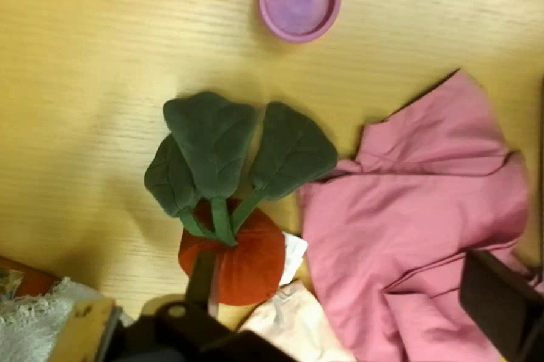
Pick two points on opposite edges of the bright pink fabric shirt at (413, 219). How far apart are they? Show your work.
Physical size ~ 18.4 cm
Edge pixels: (302, 215), (525, 224)
Apparent size = sqrt((525 - 302)**2 + (224 - 215)**2) = 223 px
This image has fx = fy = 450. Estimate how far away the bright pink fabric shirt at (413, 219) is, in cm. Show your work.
Distance from the camera = focal length * physical size / apparent size = 450 * 18.4 / 223 = 37.1 cm
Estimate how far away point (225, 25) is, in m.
0.328
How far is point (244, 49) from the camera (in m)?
0.333
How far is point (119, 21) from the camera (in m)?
0.323
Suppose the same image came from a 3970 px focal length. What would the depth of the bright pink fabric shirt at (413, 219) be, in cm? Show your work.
Distance from the camera = focal length * physical size / apparent size = 3970 * 18.4 / 223 = 327.6 cm
